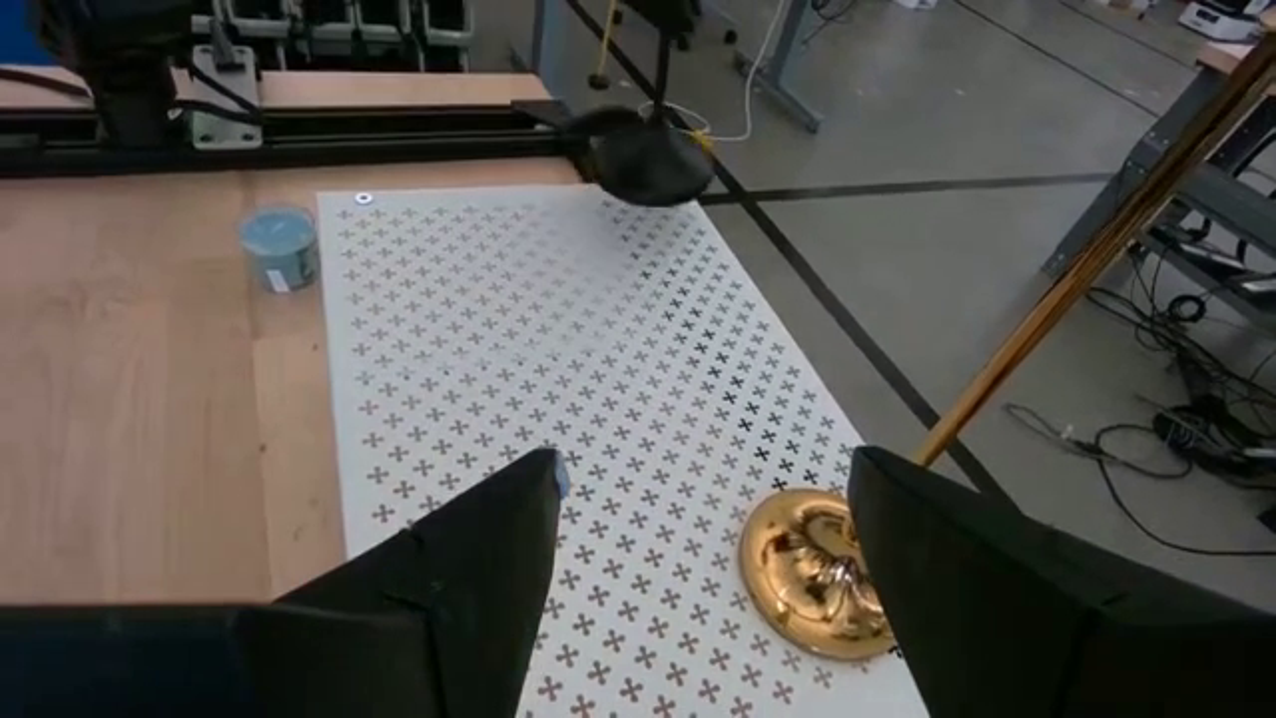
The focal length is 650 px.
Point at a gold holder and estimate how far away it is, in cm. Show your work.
Pixel: (818, 565)
Opposite edges: (778, 490), (836, 658)
Size in the image = √((836 - 778)² + (658 - 490)²) = 178 px
Physical size ≈ 6.4 cm
Depth = focal length × physical size / size in the image = 650 × 6.4 / 178 = 23.4 cm
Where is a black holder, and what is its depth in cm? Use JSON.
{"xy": [642, 152], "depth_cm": 36.4}
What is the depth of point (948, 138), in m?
3.11
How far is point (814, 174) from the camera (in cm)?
259.1
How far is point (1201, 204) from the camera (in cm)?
201.6
